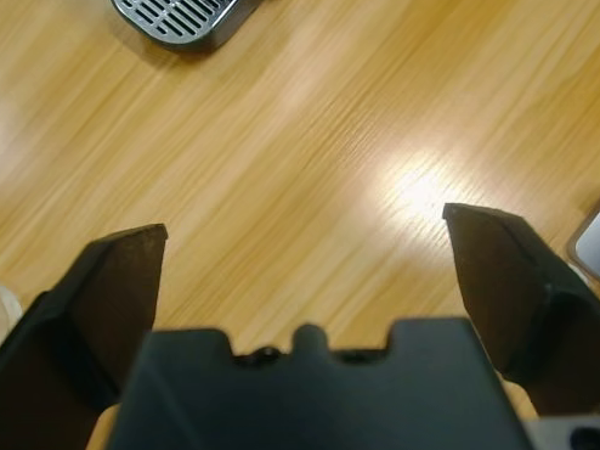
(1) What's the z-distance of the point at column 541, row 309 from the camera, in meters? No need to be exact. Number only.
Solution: 0.07
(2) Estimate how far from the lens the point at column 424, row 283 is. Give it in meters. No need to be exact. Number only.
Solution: 0.25
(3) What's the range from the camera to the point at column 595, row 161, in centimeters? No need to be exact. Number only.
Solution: 26
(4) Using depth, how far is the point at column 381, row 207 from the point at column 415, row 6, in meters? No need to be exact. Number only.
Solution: 0.15
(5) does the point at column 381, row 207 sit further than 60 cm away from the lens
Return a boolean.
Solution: false
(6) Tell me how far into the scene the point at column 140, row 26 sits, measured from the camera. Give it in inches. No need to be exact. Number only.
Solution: 10
